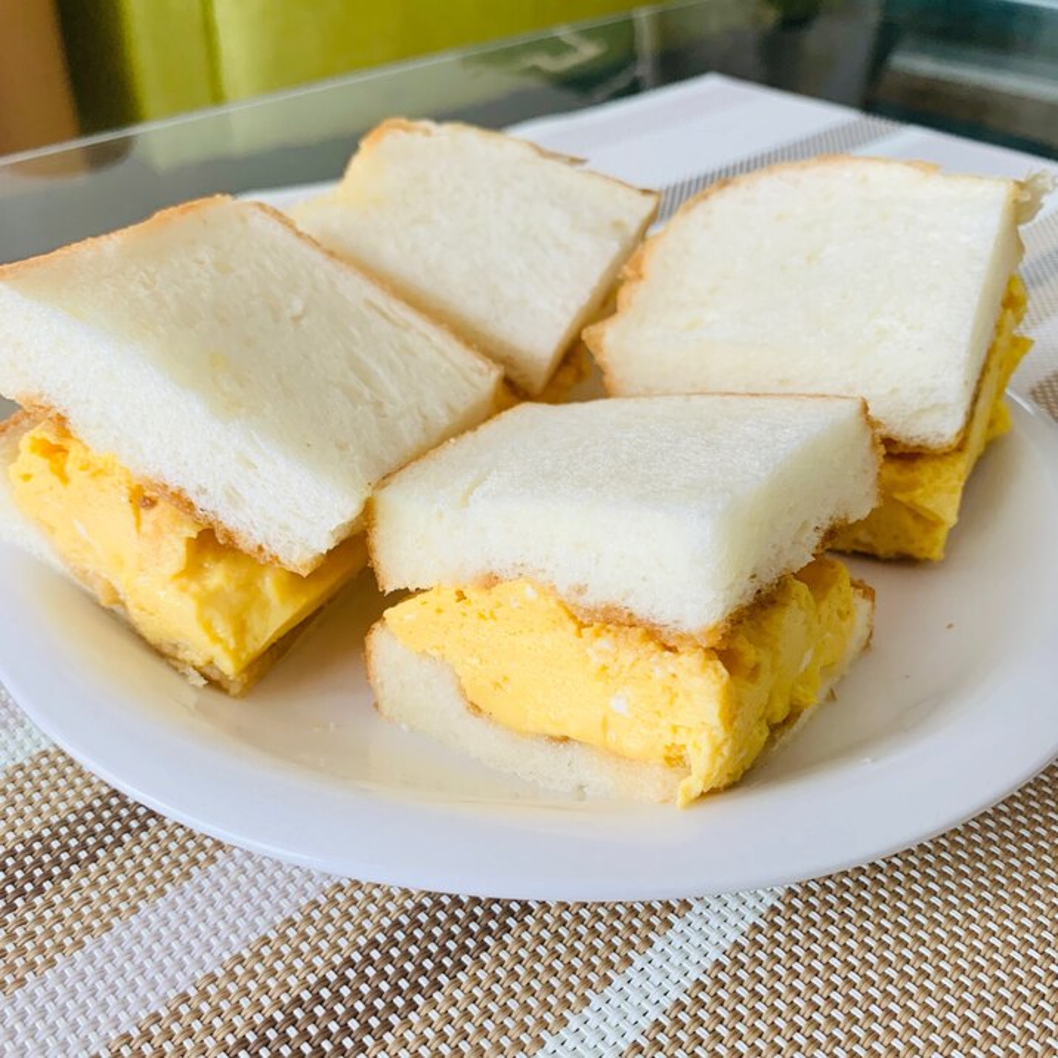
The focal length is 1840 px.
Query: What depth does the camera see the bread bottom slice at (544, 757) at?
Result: 0.276 m
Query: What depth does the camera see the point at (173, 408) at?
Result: 0.290 m
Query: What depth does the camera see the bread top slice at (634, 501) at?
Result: 0.267 m
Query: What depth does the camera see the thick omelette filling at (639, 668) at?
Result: 0.264 m
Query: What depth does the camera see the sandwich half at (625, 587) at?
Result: 0.267 m
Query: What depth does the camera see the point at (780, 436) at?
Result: 0.285 m
